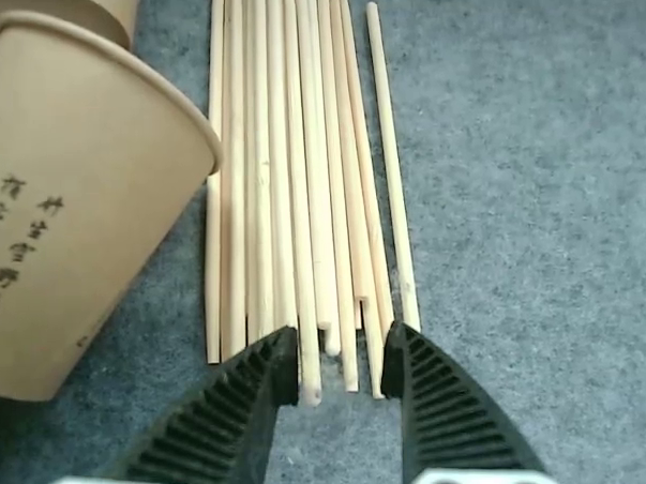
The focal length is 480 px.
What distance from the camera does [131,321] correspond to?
0.173 metres

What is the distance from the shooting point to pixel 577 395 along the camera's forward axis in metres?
0.187

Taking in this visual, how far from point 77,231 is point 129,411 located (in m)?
0.067

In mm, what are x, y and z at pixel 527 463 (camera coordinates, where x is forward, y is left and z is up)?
(80, -34, -37)

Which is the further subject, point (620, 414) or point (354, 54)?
point (354, 54)

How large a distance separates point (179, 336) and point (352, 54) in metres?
0.146

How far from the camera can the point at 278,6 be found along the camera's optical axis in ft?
0.746

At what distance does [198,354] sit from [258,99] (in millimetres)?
108

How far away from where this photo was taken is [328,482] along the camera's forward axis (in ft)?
0.533

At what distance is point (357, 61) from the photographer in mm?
229

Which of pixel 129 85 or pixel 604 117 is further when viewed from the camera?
pixel 604 117

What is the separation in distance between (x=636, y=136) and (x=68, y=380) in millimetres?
273

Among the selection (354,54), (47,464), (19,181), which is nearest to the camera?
(19,181)

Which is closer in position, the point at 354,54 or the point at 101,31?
the point at 101,31

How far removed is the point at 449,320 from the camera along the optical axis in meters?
0.191

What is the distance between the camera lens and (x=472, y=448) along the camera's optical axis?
0.085m

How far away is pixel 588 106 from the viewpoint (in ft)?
0.794

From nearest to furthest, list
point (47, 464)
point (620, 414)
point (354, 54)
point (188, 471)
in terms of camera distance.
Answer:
point (188, 471)
point (47, 464)
point (620, 414)
point (354, 54)

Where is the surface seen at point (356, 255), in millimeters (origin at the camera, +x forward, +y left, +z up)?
(187, -13, -5)

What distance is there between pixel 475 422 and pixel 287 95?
0.529 ft

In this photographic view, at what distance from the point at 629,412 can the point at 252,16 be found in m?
0.232

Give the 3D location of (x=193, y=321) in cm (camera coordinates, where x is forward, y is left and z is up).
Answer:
(17.6, 4.7, -2.9)

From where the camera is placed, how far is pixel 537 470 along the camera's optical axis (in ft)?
0.256
